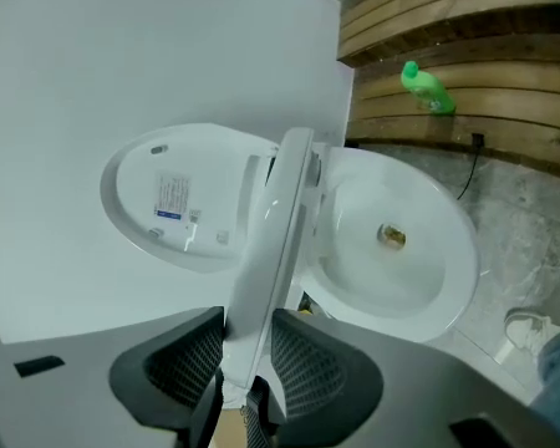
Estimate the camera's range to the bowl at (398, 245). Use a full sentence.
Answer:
Looking through the camera, the bowl at (398, 245) is about 53.3 cm away.
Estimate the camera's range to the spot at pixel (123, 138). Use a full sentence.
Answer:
Looking through the camera, the spot at pixel (123, 138) is about 43.0 cm away.
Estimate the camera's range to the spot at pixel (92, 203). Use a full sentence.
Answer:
Looking through the camera, the spot at pixel (92, 203) is about 43.9 cm away.
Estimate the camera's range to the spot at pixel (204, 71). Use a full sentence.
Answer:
Looking through the camera, the spot at pixel (204, 71) is about 47.7 cm away.
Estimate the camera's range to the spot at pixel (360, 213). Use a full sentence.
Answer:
Looking through the camera, the spot at pixel (360, 213) is about 55.8 cm away.
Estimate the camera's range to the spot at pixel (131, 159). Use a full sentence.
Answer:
Looking through the camera, the spot at pixel (131, 159) is about 44.5 cm away.
